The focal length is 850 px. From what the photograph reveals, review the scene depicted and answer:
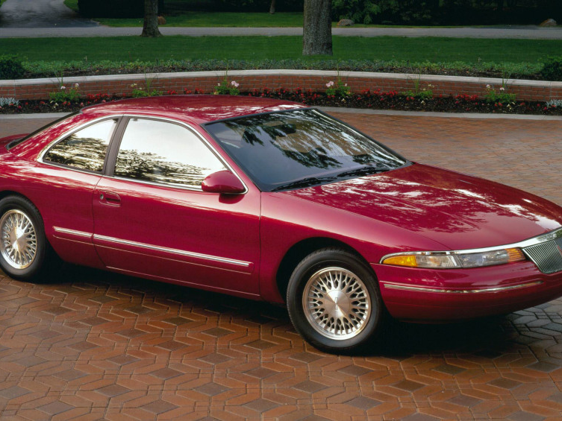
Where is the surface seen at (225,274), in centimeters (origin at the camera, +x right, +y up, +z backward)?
(-37, -43, -568)

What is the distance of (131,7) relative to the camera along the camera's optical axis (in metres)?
43.1

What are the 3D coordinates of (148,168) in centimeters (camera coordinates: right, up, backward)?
(-95, 31, -609)

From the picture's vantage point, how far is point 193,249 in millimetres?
5776

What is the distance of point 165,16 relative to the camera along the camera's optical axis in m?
44.0

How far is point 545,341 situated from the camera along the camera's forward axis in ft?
18.2

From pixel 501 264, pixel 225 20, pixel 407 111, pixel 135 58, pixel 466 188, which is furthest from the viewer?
pixel 225 20

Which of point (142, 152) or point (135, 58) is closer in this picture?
point (142, 152)

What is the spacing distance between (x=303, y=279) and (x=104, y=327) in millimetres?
1534

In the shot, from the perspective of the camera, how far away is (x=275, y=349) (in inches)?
216

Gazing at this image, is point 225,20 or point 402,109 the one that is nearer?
point 402,109

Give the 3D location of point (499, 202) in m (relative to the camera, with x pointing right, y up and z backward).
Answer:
(1.46, 0.05, -5.67)

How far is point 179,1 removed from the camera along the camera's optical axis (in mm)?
54808

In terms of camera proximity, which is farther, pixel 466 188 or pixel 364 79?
pixel 364 79

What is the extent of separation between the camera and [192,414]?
4.53 m

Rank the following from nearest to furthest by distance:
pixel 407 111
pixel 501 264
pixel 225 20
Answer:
pixel 501 264 < pixel 407 111 < pixel 225 20

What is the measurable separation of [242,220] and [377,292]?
1039 mm

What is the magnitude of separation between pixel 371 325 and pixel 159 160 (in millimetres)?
2003

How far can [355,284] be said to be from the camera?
5.19m

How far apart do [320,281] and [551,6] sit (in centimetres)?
4372

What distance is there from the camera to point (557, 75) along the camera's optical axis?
1732 cm

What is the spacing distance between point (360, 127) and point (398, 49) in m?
11.4

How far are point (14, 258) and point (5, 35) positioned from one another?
1018 inches
